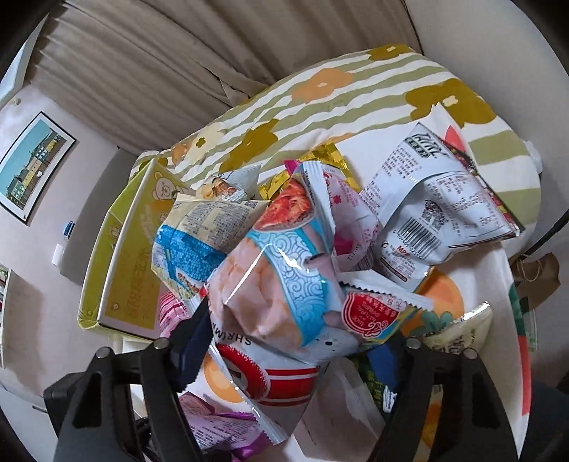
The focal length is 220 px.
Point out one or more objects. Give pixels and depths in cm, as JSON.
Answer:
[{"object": "open yellow-green box", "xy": [120, 256], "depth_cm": 23.3}, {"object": "striped flowered cushion", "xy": [320, 106], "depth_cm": 66.5}, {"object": "barcode", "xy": [419, 237], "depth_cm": 12.2}]

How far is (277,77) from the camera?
1.02 meters

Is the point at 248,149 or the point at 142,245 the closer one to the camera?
the point at 142,245

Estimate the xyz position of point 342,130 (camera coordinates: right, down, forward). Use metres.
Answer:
(0.164, -0.321, 0.550)

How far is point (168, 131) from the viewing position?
132.0 cm

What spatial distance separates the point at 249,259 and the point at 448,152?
0.14 metres

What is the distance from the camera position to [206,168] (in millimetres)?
914

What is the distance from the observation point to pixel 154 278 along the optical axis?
281 millimetres

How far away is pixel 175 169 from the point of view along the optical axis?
110.2 centimetres

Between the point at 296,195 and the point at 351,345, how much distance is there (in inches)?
2.82

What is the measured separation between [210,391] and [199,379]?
0.03 meters

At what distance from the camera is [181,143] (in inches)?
50.00

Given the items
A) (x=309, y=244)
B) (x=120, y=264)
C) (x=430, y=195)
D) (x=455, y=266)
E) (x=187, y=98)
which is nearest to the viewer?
(x=309, y=244)

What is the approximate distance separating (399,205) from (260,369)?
4.76 inches

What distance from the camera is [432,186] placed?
10.4 centimetres

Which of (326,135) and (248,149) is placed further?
(248,149)

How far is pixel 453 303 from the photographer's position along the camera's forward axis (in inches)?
5.03

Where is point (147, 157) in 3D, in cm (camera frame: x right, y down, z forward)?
(-96.4, -59.5, 121.6)
